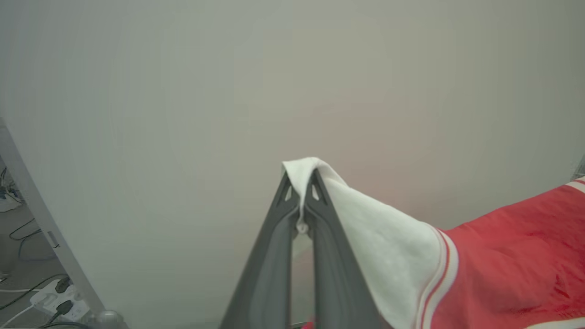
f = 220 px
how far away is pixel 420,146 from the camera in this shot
38.2 centimetres

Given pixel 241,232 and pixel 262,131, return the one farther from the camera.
pixel 241,232

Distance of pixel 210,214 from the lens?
36.5 centimetres

